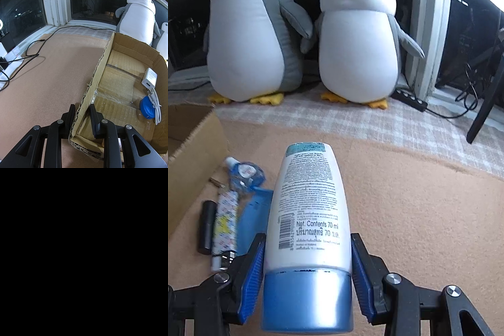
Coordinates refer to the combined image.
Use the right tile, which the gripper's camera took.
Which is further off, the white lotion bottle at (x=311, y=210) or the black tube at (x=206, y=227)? The black tube
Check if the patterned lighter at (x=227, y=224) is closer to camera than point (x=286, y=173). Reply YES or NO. NO
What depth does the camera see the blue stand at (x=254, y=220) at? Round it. Approximately 17 centimetres
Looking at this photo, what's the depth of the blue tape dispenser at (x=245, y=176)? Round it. Approximately 19 centimetres
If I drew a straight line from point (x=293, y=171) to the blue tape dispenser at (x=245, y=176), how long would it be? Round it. Approximately 9 centimetres
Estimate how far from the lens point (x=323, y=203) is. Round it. Approximately 11 centimetres
